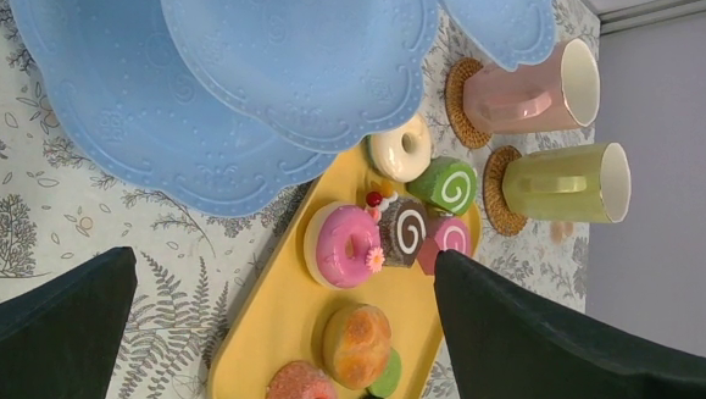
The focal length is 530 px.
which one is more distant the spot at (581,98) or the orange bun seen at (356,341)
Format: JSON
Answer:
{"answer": "spot at (581,98)"}
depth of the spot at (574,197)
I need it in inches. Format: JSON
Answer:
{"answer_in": 21.7}
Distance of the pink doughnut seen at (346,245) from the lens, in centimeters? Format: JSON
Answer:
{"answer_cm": 40.9}
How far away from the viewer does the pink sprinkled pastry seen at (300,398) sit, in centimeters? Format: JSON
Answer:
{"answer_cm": 38.3}
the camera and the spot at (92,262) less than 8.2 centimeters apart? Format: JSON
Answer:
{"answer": false}
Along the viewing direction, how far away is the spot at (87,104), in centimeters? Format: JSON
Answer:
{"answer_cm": 28.5}
